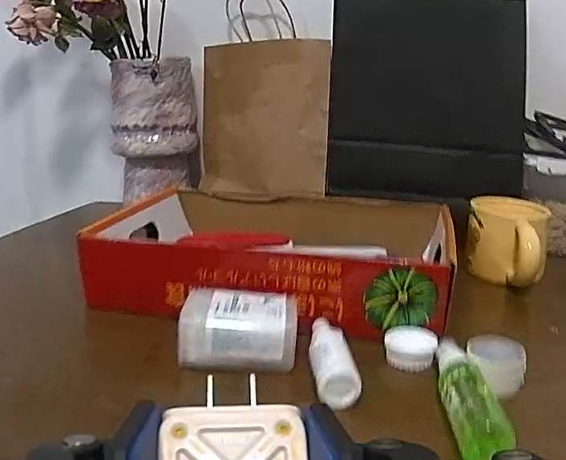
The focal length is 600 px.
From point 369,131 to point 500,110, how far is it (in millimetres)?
173

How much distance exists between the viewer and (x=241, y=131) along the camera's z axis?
0.870 meters

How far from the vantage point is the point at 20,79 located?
3.427 ft

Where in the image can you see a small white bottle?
[331,362]

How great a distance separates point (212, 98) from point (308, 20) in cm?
18.8

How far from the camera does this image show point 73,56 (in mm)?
998

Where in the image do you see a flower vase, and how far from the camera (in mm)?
(151, 125), 849 mm

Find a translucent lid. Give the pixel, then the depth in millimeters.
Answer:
(496, 357), 403 millimeters

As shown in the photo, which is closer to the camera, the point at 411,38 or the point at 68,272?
the point at 68,272

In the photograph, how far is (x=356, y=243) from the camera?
0.692 m

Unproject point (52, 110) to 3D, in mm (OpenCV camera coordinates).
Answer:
(-424, -229, 1040)

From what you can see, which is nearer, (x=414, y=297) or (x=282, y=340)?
(x=282, y=340)

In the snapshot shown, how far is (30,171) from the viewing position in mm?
1087

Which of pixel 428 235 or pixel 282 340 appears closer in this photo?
pixel 282 340

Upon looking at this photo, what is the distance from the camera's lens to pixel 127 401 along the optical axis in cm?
38.2

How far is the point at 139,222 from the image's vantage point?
2.075 ft

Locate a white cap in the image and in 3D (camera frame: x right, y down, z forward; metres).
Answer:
(409, 345), at (0.096, 0.085, 0.439)

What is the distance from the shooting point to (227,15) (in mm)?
895

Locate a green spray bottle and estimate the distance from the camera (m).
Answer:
(468, 405), 0.332 m

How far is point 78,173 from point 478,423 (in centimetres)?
90.8

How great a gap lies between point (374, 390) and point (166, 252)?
0.212 meters

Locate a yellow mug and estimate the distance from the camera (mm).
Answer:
(505, 240), 608 mm

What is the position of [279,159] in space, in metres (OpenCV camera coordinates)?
(-0.005, -0.100, 0.844)
